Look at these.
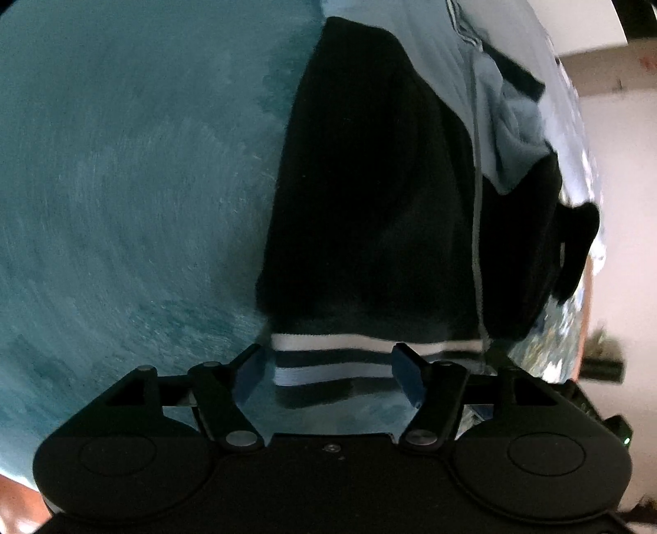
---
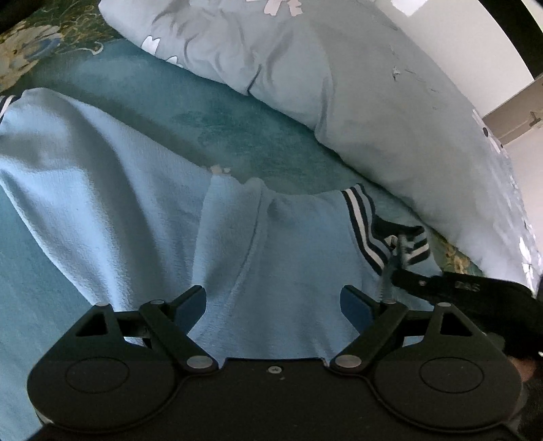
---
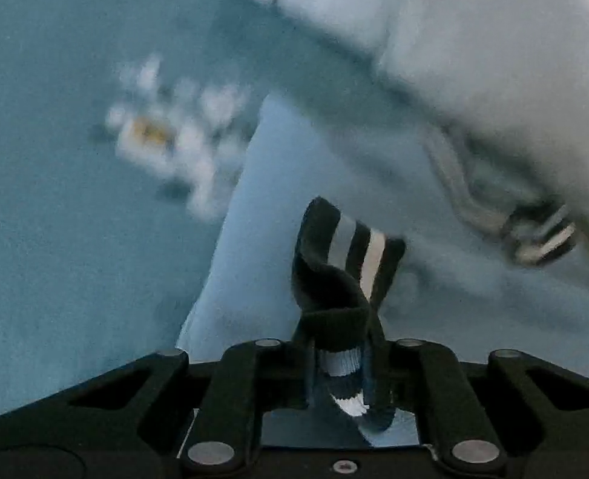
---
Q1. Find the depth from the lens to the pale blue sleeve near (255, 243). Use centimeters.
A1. 20.3

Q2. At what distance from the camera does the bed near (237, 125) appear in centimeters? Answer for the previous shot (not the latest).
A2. 25.9

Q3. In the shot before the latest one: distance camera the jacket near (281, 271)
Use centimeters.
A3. 20.4

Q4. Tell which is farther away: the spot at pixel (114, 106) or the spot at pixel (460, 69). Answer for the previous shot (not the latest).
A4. spot at pixel (460, 69)

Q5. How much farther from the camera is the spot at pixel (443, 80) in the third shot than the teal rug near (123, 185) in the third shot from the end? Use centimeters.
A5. 21.2

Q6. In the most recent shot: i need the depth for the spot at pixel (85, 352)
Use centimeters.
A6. 17.2

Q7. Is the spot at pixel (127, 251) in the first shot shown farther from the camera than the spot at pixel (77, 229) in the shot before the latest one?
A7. no

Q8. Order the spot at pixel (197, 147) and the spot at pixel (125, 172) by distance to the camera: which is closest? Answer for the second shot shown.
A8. spot at pixel (125, 172)

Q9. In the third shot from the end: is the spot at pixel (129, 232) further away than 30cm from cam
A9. no

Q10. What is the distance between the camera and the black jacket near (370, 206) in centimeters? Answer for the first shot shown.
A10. 18.1

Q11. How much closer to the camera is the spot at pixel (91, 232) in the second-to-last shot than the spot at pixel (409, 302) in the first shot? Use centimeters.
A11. 5.7

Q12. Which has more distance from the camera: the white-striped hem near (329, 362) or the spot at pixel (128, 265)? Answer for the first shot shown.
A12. white-striped hem near (329, 362)

